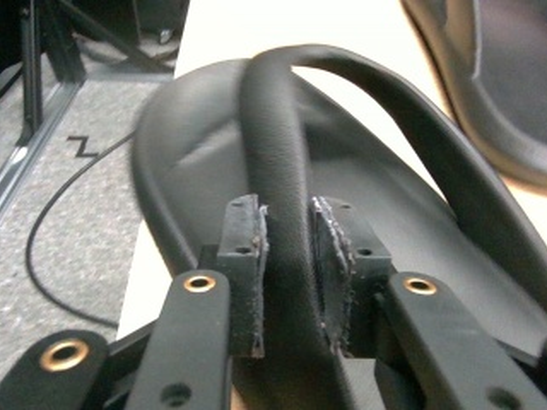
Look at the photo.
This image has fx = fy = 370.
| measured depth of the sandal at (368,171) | 190 millimeters |
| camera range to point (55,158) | 1037 millimeters |
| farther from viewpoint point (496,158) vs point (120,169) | point (120,169) |
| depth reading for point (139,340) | 64 millimeters |
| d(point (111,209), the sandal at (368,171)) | 883 millimeters |
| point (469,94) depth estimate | 209 millimeters |
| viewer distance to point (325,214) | 96 millimeters |
